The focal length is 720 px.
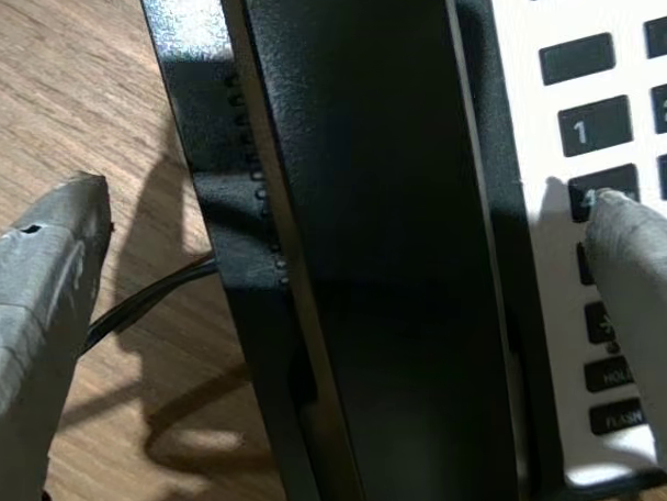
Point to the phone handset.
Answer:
(369, 219)

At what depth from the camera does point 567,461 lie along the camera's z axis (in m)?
0.17

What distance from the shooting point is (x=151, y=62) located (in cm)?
18.4

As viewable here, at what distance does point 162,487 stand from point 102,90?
0.12 m

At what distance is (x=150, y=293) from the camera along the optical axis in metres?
0.19

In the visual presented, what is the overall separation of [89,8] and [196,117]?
5.8 centimetres

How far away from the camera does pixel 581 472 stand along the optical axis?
173 millimetres

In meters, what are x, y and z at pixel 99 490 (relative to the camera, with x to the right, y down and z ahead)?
(-0.070, 0.071, 0.207)

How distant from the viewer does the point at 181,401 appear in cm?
20.1

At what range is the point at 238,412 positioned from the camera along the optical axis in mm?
201

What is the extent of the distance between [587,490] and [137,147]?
0.470 ft

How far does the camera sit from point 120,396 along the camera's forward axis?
199 mm

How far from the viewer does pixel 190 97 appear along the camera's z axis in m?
0.15

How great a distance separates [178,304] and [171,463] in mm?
49

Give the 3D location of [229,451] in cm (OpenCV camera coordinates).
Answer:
(-3.0, 5.8, 20.5)
